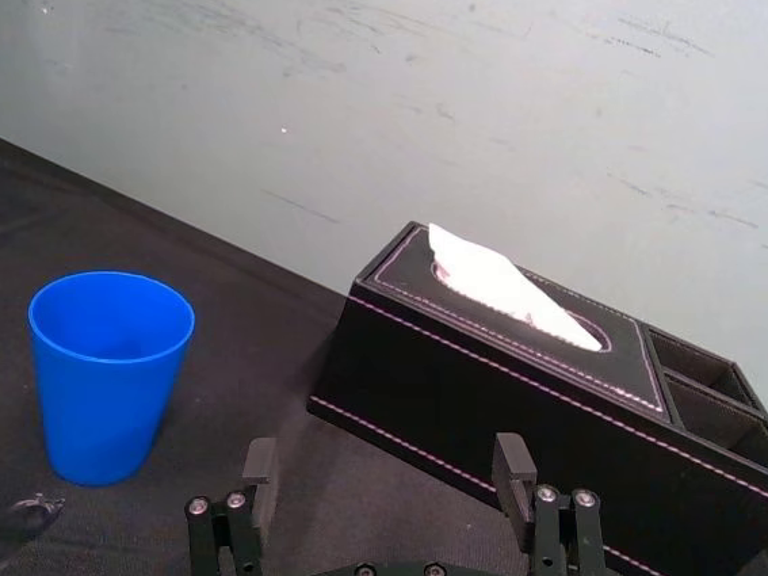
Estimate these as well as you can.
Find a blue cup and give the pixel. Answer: x=110, y=370
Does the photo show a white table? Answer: No.
